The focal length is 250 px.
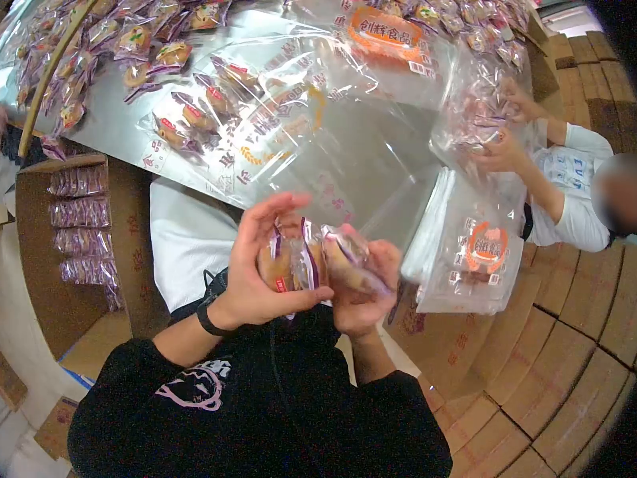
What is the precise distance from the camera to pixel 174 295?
0.42 metres

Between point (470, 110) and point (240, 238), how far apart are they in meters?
0.61

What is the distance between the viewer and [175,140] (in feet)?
0.94

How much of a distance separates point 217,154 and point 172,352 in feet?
1.04

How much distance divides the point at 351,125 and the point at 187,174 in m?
0.30

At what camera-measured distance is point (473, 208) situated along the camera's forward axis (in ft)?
1.59

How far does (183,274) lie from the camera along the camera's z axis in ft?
1.40

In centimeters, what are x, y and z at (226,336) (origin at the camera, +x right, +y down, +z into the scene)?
(-12.4, 13.5, 30.2)

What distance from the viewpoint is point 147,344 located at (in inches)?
11.10

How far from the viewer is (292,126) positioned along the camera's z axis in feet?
1.25

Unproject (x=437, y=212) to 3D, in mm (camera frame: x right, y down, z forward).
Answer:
(246, -53, 461)

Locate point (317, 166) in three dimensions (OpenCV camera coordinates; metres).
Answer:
(0.000, -0.123, 0.406)

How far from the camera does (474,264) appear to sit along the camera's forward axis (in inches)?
19.92

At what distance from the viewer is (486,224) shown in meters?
0.50

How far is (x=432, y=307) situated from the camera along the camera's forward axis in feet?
1.62
